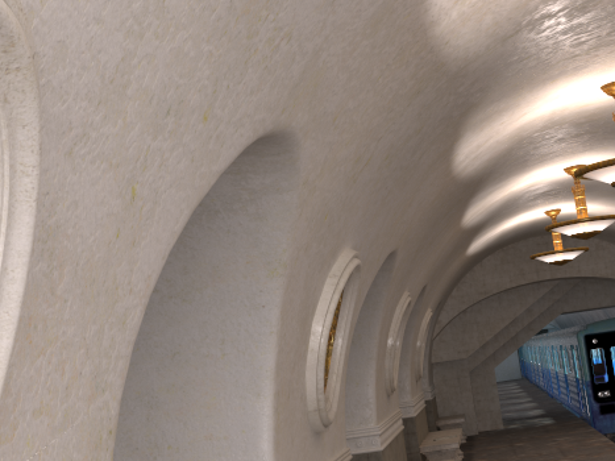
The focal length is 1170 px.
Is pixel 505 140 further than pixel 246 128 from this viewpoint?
Yes

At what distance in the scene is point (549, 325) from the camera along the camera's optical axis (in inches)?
2463

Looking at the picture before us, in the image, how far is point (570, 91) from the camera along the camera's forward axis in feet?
33.1

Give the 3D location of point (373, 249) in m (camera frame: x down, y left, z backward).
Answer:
(0.15, -0.52, -9.17)

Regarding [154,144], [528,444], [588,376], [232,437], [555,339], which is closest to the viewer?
[154,144]

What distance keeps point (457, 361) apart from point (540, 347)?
1642 centimetres

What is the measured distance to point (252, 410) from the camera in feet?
20.3

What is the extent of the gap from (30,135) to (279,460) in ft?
14.1

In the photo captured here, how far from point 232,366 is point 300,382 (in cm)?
101

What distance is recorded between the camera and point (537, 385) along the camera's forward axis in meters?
48.4

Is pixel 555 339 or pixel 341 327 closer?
pixel 341 327

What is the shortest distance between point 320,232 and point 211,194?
3.86 feet

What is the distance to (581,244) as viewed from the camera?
79.5 ft

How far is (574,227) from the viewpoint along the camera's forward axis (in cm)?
1460

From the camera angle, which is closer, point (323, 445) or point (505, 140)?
point (323, 445)

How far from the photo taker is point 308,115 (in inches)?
197

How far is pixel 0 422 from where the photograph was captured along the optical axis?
271cm

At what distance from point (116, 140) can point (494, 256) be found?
71.8ft

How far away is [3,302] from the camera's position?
2.43 metres

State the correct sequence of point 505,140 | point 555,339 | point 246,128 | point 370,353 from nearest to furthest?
1. point 246,128
2. point 505,140
3. point 370,353
4. point 555,339

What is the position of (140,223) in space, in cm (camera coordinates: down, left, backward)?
(-2, 49, -345)

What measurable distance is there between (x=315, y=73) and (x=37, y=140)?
2470 mm

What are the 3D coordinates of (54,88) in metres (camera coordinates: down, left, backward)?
(-0.31, 0.55, -2.58)
